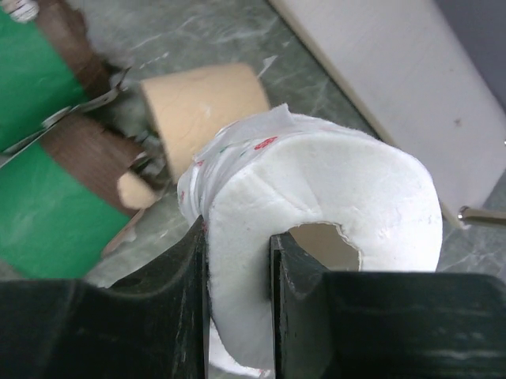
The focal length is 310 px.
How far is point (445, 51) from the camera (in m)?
0.450
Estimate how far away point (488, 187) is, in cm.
49.3
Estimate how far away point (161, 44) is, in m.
0.371
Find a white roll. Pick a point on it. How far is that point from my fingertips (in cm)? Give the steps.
Where the fingertips would meet: at (252, 222), depth ~ 14.9 cm
White roll: at (316, 198), depth ~ 11.5 cm
Forward = object depth - fingertip depth = 11.5 - 14.9 = -3.4 cm
Right of the fingertips ~ 2.4 cm
Down from the fingertips ~ -1.3 cm
Distance = sqrt(forward**2 + right**2 + down**2) = sqrt((-3.4)**2 + 2.4**2 + (-1.3)**2) = 4.4 cm
